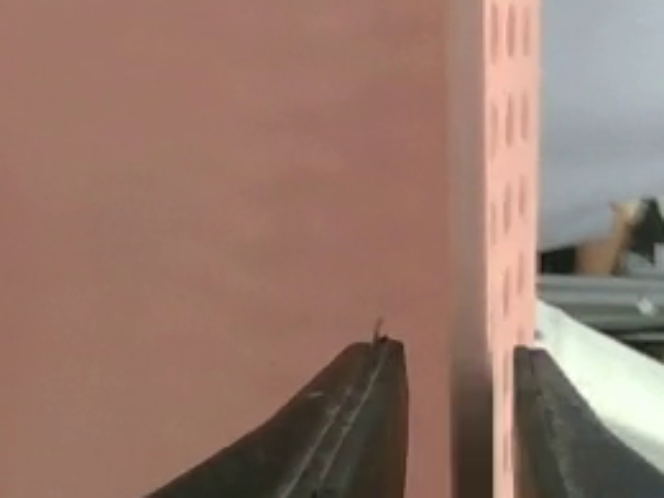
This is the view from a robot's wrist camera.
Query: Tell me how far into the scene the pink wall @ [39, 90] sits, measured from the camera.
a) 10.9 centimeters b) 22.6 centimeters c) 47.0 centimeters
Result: b
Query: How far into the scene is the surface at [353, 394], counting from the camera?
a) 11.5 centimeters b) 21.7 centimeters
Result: a
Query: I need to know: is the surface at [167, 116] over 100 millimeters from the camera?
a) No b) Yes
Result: b
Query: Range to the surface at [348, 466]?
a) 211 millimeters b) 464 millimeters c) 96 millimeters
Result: c
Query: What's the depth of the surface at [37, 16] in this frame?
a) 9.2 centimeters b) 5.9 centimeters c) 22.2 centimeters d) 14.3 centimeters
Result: c
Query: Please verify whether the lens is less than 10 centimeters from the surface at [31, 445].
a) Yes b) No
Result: b
